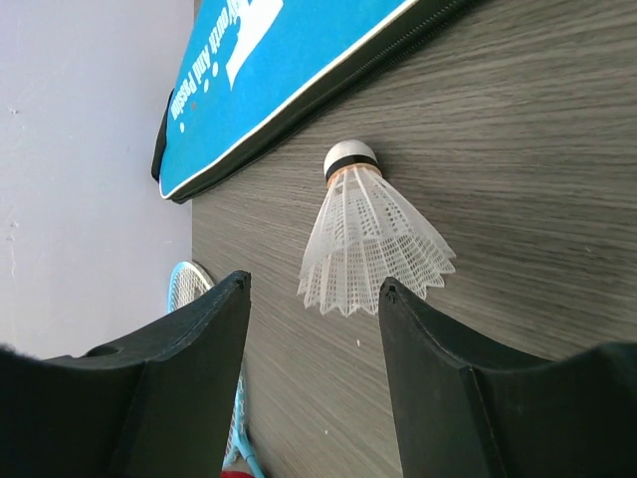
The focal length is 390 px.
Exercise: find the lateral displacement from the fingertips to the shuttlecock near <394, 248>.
3.6 cm to the right.

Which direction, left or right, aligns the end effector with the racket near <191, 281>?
Left, that's it.

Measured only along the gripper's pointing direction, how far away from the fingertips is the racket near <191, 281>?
It's 16.0 cm.

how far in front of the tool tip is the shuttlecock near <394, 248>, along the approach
I'd say 2.5 cm.

